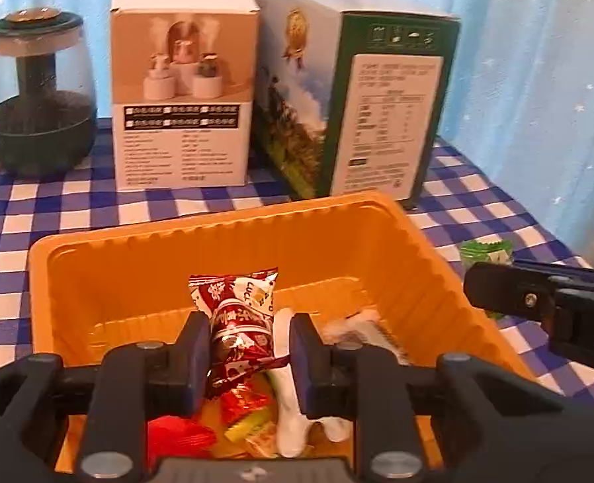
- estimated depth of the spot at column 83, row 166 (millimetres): 498
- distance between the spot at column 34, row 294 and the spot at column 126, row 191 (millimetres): 229
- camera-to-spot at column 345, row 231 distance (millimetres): 392
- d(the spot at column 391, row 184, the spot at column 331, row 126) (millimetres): 103
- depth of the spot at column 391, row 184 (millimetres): 479
